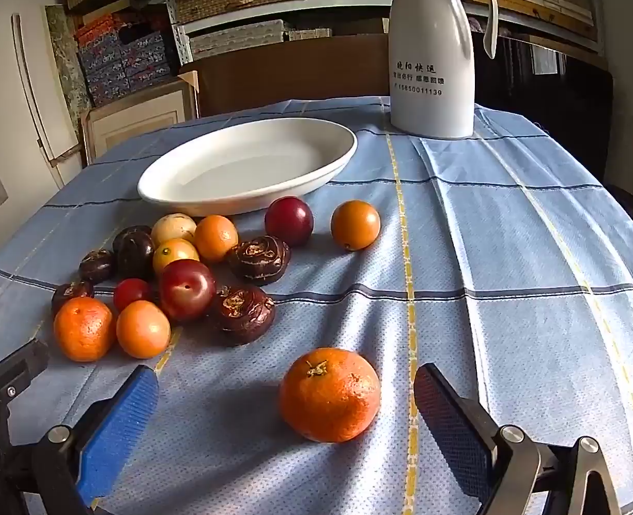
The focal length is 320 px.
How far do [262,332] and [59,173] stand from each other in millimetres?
1566

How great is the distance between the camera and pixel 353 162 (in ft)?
1.23

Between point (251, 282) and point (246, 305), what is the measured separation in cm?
3.6

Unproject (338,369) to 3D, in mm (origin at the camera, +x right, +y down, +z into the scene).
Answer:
(10, 47, 129)

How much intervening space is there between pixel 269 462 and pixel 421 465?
0.07 metres

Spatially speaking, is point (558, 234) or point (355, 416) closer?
point (355, 416)

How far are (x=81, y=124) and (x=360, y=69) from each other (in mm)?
1348

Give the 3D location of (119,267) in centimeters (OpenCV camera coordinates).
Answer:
(-16.8, 0.6, 23.5)

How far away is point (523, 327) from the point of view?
0.562ft

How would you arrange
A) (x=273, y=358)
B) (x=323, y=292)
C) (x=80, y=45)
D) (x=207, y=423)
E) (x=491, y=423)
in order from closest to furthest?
(x=491, y=423) → (x=207, y=423) → (x=273, y=358) → (x=323, y=292) → (x=80, y=45)

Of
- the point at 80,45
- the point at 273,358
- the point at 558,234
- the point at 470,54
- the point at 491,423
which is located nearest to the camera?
the point at 491,423

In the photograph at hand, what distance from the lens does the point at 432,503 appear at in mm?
102

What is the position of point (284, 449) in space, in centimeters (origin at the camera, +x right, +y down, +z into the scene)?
(-1.4, 9.1, 13.1)

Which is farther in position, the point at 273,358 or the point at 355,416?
the point at 273,358

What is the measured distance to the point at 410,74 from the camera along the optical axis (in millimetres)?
396

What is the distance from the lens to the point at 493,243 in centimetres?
23.8

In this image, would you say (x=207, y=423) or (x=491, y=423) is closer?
(x=491, y=423)

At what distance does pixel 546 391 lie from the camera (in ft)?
0.44

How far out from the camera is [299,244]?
0.823 ft

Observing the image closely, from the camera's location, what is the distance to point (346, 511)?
10.4 centimetres

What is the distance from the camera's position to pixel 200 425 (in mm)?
143

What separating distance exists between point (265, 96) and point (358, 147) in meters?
0.93

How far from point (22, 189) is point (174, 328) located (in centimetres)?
140.4
